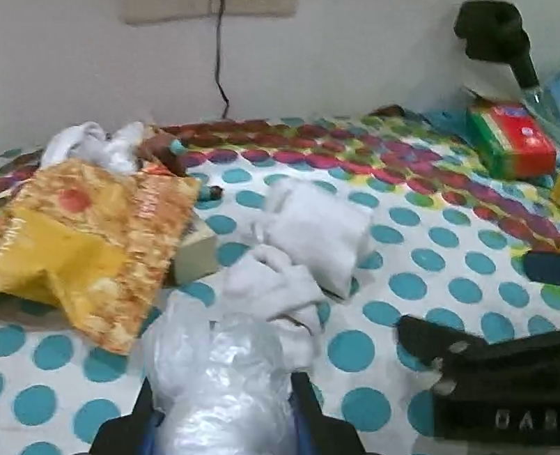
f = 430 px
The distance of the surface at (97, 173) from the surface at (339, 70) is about 30.9 cm.
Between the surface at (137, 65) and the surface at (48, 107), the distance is 10.6 cm.
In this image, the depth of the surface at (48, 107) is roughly 39.3 cm.
